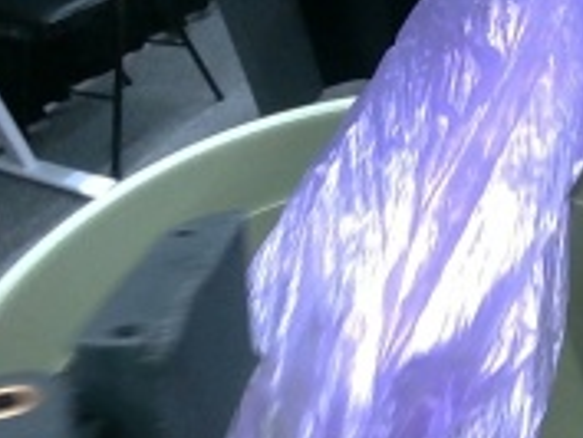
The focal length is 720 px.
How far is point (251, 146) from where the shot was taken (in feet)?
0.85

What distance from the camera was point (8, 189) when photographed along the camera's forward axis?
2.06 meters

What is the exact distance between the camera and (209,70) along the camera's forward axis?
236.0 cm

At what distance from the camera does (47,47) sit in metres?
2.23

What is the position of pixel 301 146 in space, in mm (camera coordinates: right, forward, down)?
(5, 263, -26)

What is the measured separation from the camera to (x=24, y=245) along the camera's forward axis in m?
1.83

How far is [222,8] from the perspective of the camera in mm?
1520

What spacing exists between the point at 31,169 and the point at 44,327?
1927 millimetres

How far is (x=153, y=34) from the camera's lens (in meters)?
2.42

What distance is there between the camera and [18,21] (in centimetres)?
186.5

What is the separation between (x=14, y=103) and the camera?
2.18m

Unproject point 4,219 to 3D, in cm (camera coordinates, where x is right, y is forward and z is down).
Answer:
(-71.9, 195.3, 0.3)

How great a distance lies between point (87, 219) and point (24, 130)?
2143 millimetres

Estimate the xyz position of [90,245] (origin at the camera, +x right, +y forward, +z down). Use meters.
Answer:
(-0.062, 0.237, 0.009)
